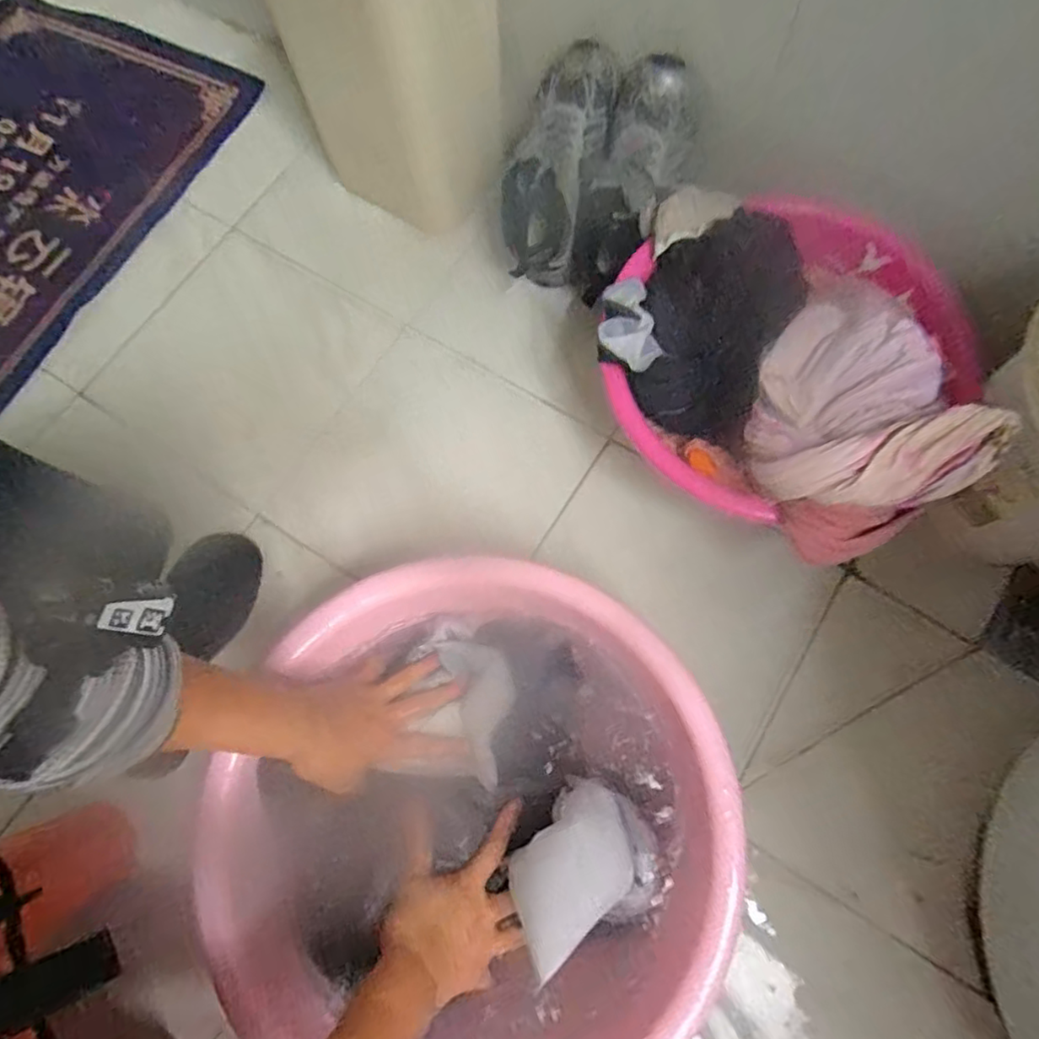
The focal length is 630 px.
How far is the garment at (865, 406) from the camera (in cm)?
51.3
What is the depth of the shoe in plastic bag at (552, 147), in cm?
72.0
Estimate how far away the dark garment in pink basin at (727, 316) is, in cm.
64.3
